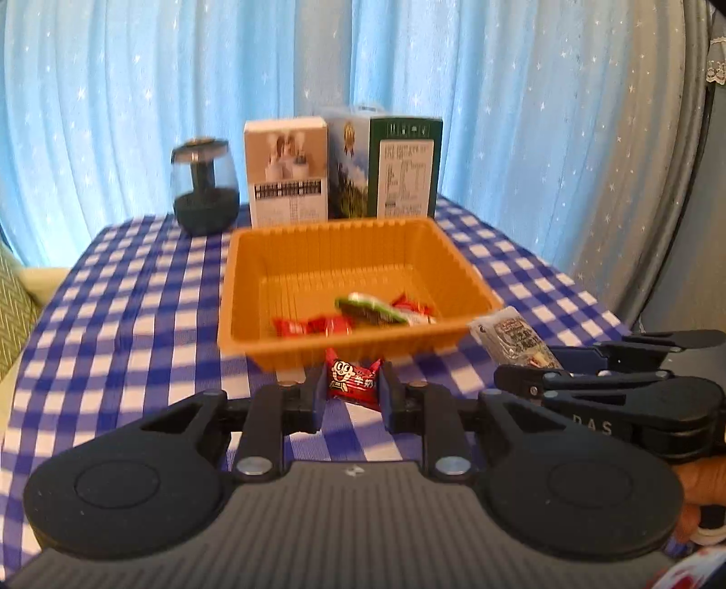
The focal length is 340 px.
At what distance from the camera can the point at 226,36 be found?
584mm

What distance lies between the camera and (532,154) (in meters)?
0.79

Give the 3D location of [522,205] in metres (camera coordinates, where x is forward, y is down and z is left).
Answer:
(0.877, -0.238, -0.487)

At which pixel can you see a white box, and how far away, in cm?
[286, 170], 51.4 cm

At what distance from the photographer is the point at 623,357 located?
6.23 inches

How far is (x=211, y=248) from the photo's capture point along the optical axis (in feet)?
1.71

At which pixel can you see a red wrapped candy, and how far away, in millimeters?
[351, 382], 136 millimeters

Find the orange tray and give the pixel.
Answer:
[247,338]

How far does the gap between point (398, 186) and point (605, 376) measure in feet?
1.40

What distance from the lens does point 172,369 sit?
1.022 feet

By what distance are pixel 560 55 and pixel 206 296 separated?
98.3 centimetres

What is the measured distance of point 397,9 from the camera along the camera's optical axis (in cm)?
57.5

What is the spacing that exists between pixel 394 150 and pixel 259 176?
21.7 centimetres

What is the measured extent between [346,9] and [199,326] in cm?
67.3

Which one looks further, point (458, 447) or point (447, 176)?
point (447, 176)

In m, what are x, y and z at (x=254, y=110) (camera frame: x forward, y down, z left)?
(0.751, -0.448, 0.252)

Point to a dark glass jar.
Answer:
(204,200)

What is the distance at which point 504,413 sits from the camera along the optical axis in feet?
0.26

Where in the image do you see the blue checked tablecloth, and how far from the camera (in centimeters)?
(136,295), 40.4 centimeters

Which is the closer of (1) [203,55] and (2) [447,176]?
(1) [203,55]

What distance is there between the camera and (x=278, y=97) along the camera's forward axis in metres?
0.75

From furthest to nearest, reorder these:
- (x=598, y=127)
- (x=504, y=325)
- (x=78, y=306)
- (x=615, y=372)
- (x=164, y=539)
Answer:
(x=598, y=127), (x=78, y=306), (x=504, y=325), (x=615, y=372), (x=164, y=539)

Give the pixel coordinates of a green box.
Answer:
(401, 166)
